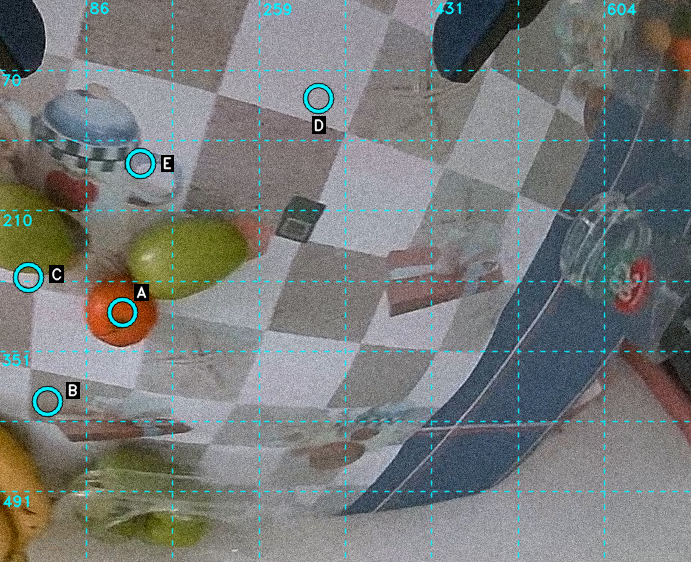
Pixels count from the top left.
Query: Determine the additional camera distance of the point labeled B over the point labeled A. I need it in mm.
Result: roughly 48 millimetres
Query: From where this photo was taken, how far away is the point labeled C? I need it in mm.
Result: roughly 206 millimetres
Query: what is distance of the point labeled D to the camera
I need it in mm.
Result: roughly 210 millimetres
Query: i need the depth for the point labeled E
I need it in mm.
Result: roughly 198 millimetres
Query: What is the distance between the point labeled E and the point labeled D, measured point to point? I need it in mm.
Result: roughly 90 millimetres
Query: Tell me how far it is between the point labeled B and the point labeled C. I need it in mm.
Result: roughly 101 millimetres
